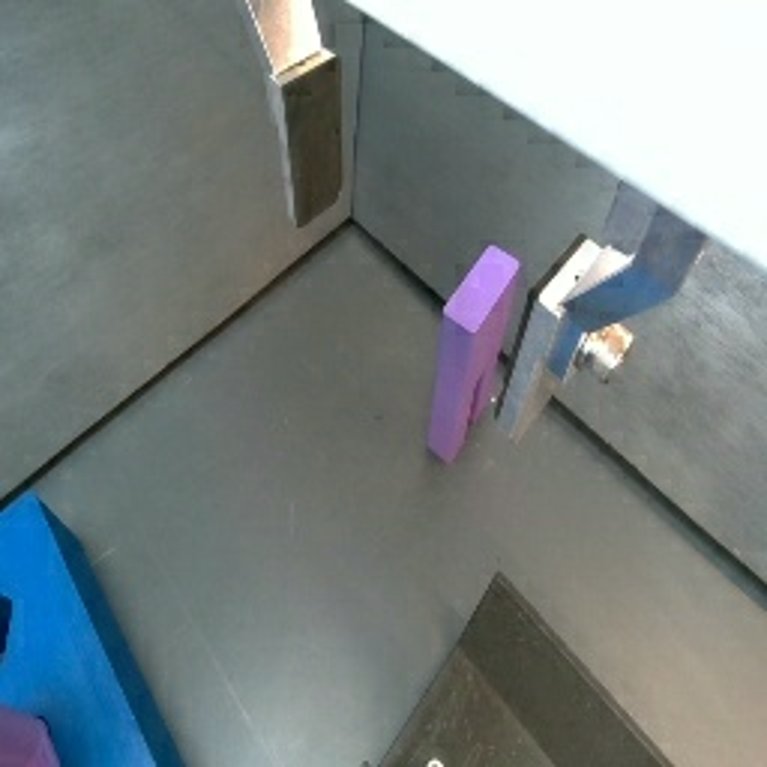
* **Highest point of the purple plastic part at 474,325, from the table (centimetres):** 10
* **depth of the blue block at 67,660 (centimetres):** 22
